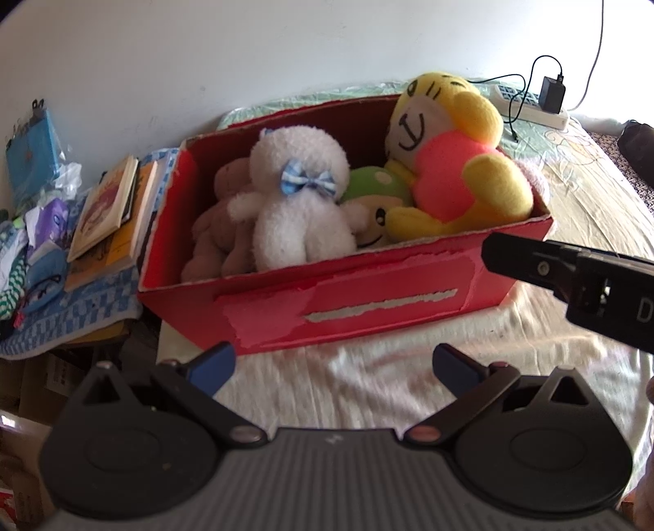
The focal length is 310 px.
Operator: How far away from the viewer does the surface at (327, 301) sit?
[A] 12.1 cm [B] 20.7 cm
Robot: B
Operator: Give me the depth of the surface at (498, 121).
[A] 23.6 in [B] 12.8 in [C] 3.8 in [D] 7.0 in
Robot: D
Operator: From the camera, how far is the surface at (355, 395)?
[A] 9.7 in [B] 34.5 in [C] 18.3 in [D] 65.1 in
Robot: A
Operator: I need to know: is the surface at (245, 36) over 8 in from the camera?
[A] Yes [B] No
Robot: A
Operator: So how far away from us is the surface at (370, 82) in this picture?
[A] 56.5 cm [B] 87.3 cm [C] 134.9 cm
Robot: A
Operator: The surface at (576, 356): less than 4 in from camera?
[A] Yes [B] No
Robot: B
